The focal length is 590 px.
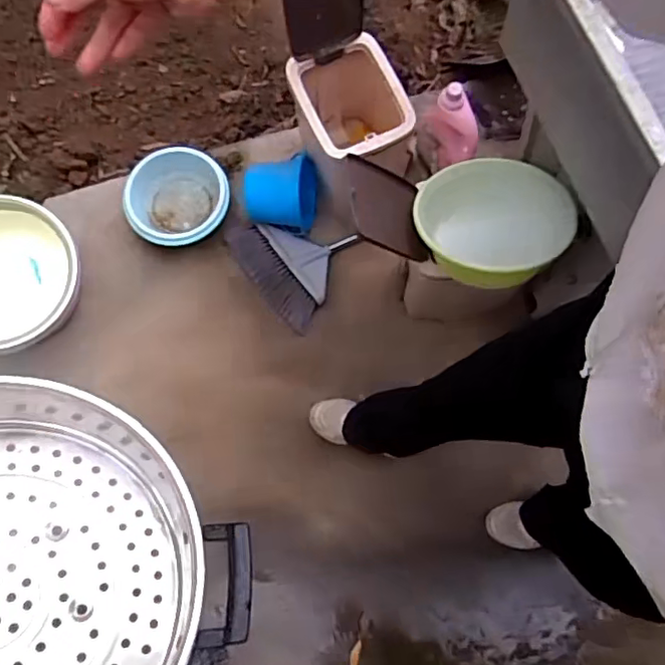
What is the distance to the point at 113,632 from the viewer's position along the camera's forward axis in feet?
1.820

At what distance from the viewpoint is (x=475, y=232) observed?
110.3 cm

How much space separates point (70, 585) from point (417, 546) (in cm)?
98.0

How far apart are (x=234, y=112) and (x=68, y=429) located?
4.505 feet

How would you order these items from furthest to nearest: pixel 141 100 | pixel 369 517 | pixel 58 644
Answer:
pixel 141 100 → pixel 369 517 → pixel 58 644

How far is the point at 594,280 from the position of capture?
1134mm

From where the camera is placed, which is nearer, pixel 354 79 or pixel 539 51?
pixel 539 51

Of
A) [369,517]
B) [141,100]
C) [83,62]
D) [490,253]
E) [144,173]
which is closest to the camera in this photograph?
[83,62]

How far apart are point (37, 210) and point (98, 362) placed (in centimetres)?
40.7

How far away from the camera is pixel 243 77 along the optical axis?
180.0cm

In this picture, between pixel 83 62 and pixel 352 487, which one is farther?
pixel 352 487

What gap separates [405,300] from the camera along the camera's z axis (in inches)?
60.47

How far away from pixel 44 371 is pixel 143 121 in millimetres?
797

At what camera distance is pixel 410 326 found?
5.024 ft

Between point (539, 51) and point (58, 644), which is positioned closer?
point (58, 644)

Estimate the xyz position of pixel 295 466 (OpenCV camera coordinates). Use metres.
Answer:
(-0.090, 0.330, 1.446)

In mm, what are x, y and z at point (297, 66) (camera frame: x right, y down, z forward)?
(-78, -600, 1326)

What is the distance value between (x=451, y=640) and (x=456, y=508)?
28.9 cm

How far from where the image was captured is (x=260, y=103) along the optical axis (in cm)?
176.2

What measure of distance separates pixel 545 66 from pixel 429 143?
1.562 ft

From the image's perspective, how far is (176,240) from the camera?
152.5 cm

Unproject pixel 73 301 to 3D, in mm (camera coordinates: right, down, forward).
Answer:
(-672, -80, 1525)

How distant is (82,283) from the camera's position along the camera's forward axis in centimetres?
153.5
